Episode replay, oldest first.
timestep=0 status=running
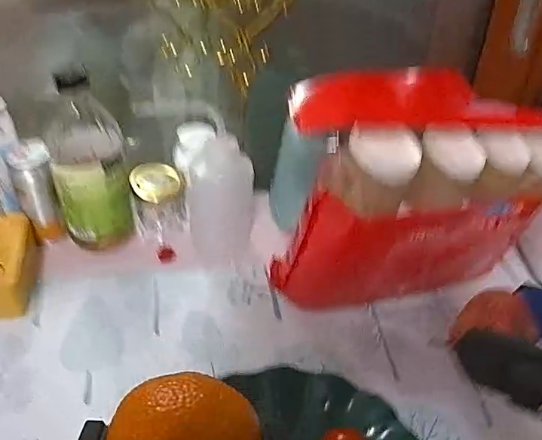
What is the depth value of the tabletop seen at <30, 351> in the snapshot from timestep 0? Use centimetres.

36.4 cm.

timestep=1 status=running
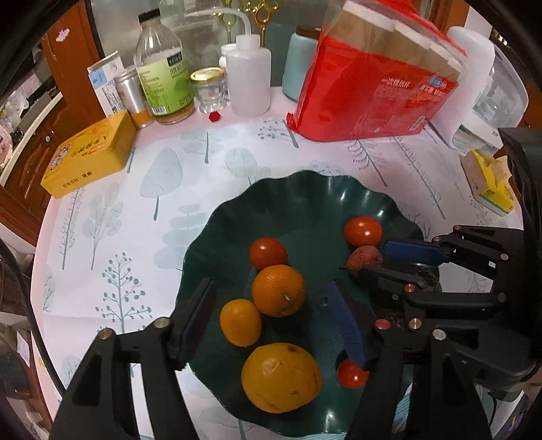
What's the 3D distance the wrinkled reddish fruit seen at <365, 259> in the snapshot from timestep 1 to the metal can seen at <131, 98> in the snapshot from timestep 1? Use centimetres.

37.8 cm.

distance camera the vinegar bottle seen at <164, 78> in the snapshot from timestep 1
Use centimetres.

19.8 cm.

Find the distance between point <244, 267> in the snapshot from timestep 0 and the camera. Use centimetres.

47.2 cm.

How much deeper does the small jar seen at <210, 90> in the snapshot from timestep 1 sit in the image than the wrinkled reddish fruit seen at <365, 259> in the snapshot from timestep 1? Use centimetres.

9.3 cm.

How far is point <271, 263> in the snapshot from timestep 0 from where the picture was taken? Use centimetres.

47.3 cm.

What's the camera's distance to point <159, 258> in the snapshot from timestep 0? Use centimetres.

46.3 cm.

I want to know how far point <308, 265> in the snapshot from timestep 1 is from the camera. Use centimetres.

17.9 cm.

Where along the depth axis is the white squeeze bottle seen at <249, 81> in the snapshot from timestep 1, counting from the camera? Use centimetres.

22.8 cm.

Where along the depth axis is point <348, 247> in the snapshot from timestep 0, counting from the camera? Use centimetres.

36.1 cm.

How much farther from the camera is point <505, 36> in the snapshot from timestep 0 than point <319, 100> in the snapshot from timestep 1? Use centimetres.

30.0 cm.

